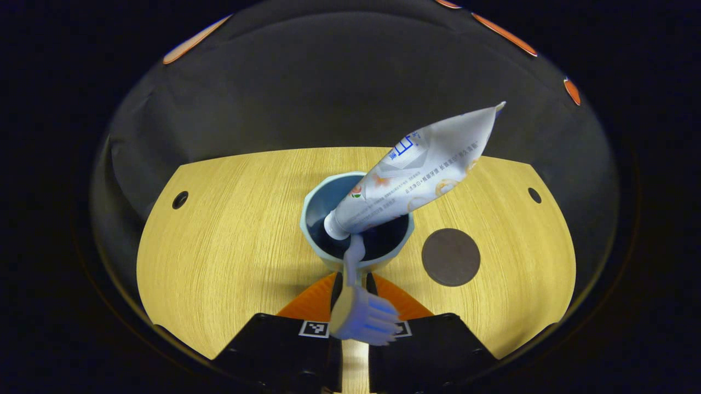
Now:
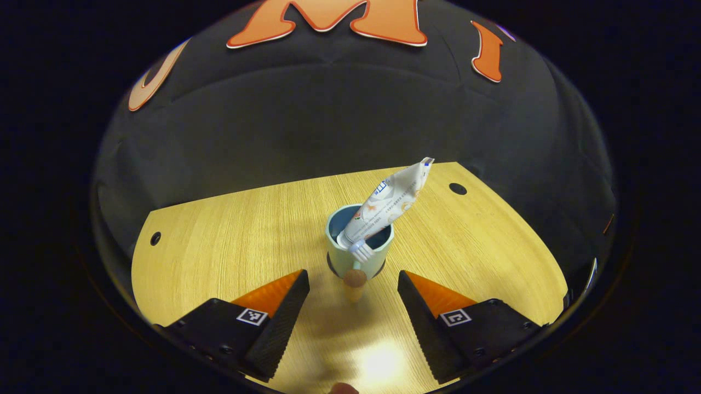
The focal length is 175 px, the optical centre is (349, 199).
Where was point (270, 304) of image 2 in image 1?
on the gripper
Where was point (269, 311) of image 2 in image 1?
on the gripper
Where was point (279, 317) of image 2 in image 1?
on the gripper
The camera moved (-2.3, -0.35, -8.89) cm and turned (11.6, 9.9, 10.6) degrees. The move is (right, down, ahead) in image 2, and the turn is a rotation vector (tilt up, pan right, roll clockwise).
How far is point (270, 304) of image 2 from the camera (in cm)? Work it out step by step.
Match in image 1: it moves with the camera, so can't triangulate
Estimated depth: about 7.8 cm
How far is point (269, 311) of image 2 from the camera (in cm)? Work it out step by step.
Match in image 1: it moves with the camera, so can't triangulate
Estimated depth: about 7.0 cm
